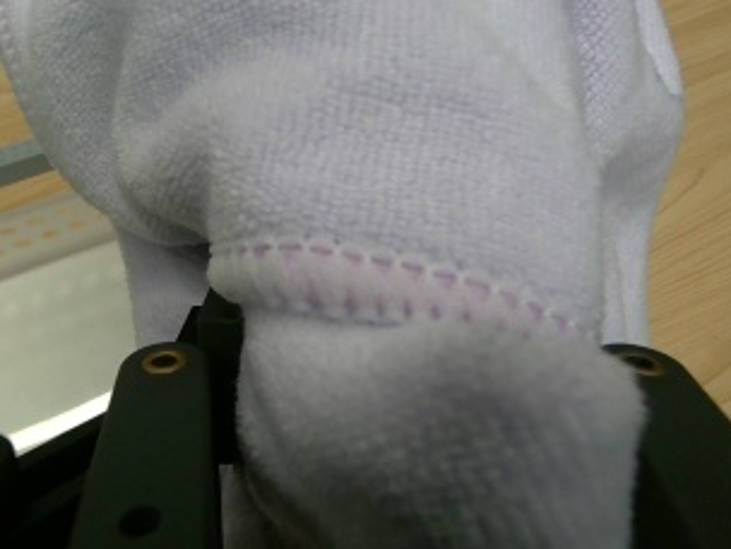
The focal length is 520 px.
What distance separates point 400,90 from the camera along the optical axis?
6.9cm

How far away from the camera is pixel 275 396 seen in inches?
2.67

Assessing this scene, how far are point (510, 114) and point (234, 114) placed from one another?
0.124ft

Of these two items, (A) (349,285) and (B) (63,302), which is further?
(B) (63,302)

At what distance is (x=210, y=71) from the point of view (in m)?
0.08

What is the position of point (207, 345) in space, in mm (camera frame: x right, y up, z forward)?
(-27, -12, 86)

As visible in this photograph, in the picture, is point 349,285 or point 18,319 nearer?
point 349,285

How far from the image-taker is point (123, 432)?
65 millimetres

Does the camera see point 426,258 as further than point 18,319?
No

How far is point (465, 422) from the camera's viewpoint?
0.06 m

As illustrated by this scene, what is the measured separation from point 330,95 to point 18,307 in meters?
0.28

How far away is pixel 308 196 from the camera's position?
6.5cm

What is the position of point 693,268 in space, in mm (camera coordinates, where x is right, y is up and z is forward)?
(201, 4, 342)

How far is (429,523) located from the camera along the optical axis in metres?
0.06

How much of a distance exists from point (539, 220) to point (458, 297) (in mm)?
16

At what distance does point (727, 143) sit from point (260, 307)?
16.14 inches

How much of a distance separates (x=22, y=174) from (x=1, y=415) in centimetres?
12.7

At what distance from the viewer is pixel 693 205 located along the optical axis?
35.6 centimetres

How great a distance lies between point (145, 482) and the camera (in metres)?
0.06

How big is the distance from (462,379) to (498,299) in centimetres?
1.1

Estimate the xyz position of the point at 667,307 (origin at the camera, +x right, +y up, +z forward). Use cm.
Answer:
(17.9, -1.9, 33.0)
